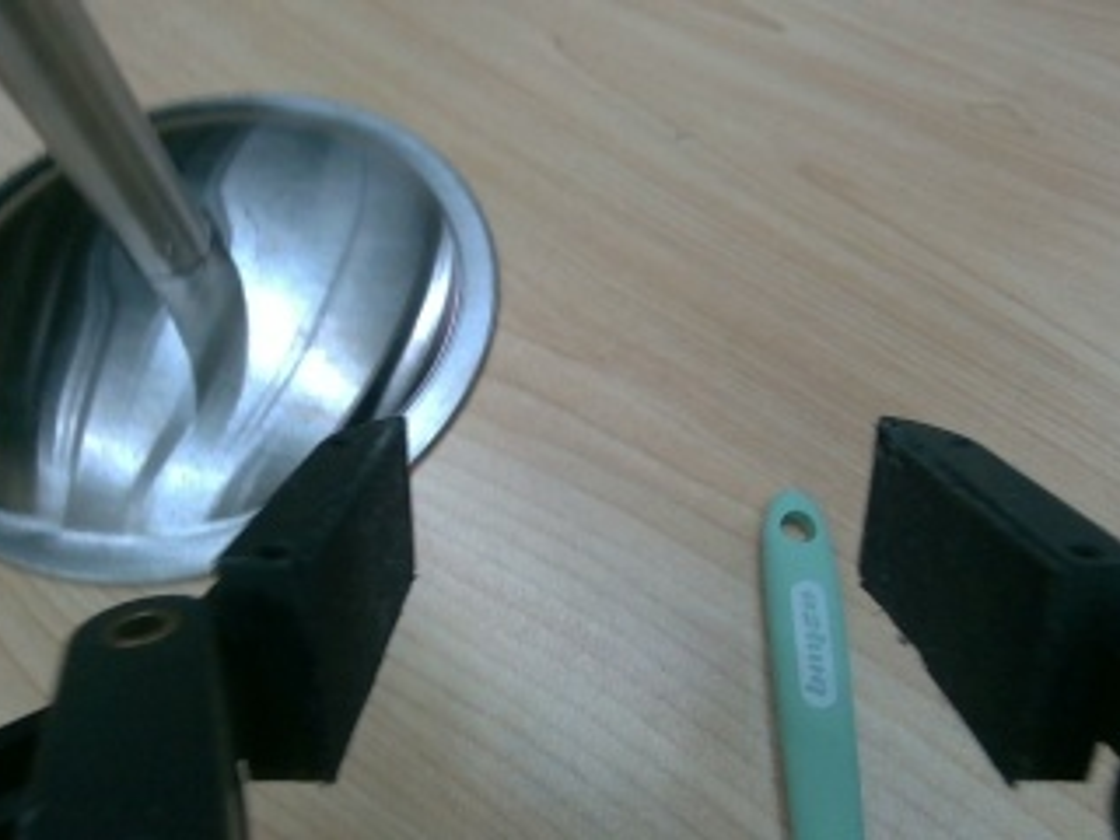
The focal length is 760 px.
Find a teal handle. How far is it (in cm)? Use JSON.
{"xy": [803, 579], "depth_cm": 15.6}
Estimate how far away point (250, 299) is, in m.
0.190
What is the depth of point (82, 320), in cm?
18.6
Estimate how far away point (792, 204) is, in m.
0.213
